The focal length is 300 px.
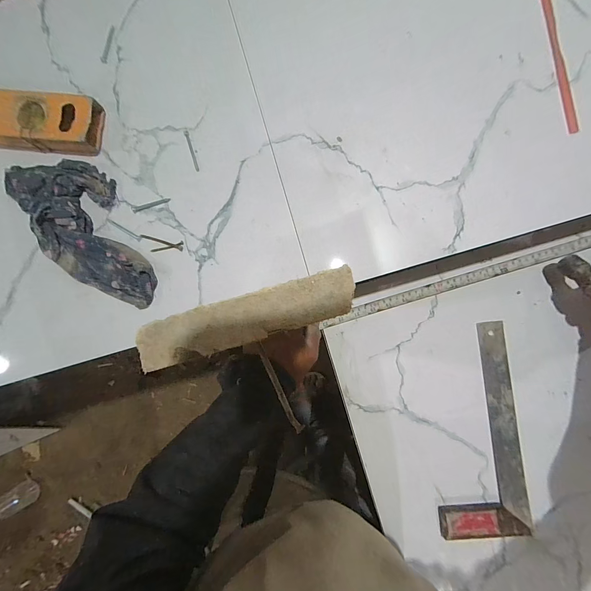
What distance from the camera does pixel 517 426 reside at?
438 millimetres

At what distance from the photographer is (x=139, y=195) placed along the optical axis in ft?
1.239

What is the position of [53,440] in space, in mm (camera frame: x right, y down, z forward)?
(-1003, 600, 1202)

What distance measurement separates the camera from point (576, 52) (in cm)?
37.2

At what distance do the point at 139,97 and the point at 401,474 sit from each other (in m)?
0.633

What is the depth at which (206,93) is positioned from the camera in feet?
1.266

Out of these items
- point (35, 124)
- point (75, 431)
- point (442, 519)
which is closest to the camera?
point (35, 124)

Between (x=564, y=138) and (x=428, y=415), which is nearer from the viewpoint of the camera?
(x=564, y=138)

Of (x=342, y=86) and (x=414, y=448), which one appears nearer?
(x=342, y=86)

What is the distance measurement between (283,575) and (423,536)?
0.318 m

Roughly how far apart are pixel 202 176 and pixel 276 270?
0.495 feet

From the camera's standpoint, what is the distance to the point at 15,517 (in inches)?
48.45

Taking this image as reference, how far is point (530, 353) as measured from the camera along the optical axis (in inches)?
17.74

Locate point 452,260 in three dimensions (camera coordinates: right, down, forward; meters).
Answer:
(0.238, -0.053, 0.462)

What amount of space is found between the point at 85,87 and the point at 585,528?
91.5cm

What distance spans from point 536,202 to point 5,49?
0.700 meters

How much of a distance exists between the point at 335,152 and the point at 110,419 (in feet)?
4.540

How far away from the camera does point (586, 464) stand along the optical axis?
17.22 inches

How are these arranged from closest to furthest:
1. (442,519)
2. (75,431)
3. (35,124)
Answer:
1. (35,124)
2. (442,519)
3. (75,431)

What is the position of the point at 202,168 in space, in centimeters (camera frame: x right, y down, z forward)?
(-11.7, -15.9, 37.9)

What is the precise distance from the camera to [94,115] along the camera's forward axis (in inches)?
14.68

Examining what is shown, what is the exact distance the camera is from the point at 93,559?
222 mm
